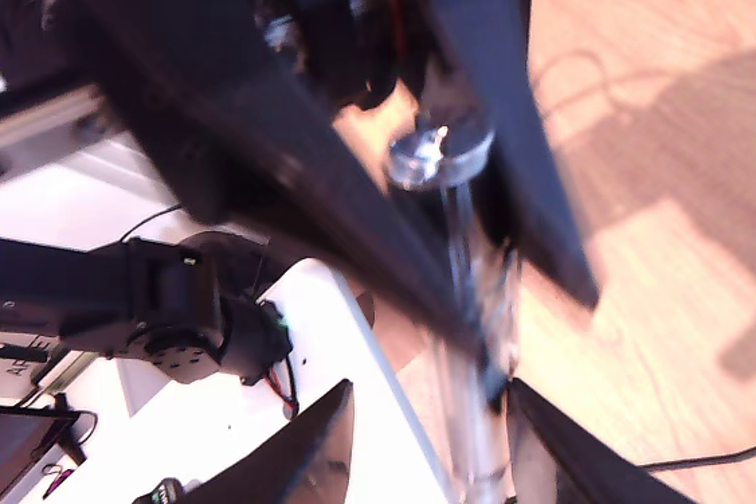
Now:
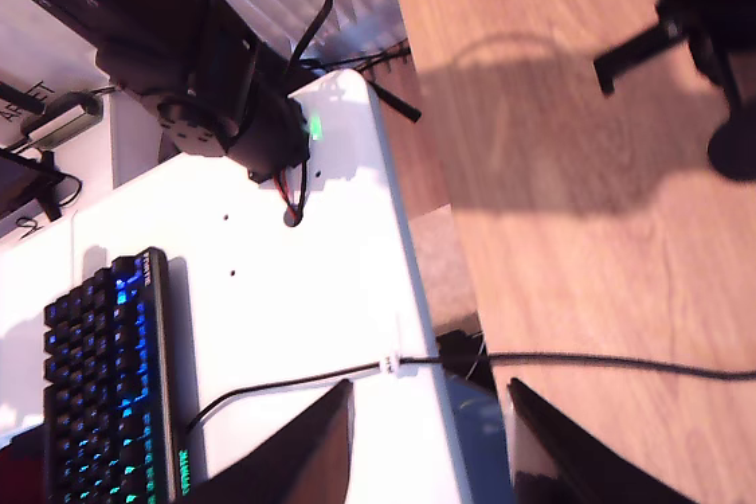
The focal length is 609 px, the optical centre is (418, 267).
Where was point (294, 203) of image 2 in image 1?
[288, 395]
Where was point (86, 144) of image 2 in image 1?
[94, 376]
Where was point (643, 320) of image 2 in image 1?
[640, 421]
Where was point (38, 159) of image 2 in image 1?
[51, 404]
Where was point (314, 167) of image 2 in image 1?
[299, 356]
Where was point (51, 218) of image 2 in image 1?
[75, 459]
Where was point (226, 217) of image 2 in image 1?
[229, 426]
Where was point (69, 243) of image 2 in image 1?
[89, 492]
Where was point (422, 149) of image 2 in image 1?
hidden
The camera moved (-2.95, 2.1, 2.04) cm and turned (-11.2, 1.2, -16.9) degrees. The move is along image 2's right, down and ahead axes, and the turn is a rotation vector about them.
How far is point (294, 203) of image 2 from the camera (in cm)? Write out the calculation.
In image 1: (288, 395)
Lens distortion: small
Corrected for the turn = (288, 395) rotated by (11.2, -1.2, 16.9) degrees = (263, 232)
Disparity in x = 263 - 294 = -31 px
Pixels from centre = 263 - 418 = -155 px
Depth = (focal length * move right - pixels from centre * move ahead) / disparity = (609 * (-2.95) - (-155) * 2.04) / (-31) = (-1796.55 - (-316.2)) / (-31) = -1480.35 / (-31) = 47.8 cm
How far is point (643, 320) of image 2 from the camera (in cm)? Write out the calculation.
In image 1: (640, 421)
Lens distortion: small
Corrected for the turn = (640, 421) rotated by (11.2, -1.2, 16.9) degrees = (583, 353)
Disparity in x = 583 - 643 = -60 px
Pixels from centre = 583 - 418 = 165 px
Depth = (focal length * move right - pixels from centre * move ahead) / disparity = (609 * (-2.95) - 165 * 2.04) / (-60) = (-1796.55 - 336.6) / (-60) = -2133.15 / (-60) = 35.6 cm
